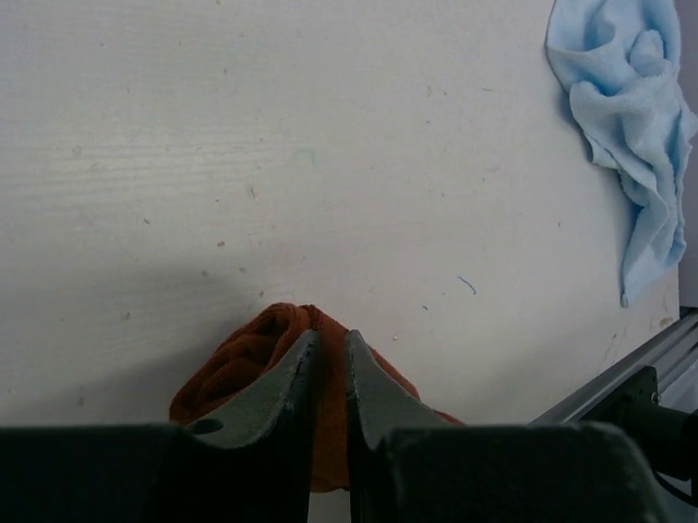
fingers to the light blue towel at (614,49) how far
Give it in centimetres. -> 34.7 centimetres.
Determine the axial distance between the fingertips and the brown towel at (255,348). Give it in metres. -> 0.008 metres.
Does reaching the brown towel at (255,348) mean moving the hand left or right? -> Left.
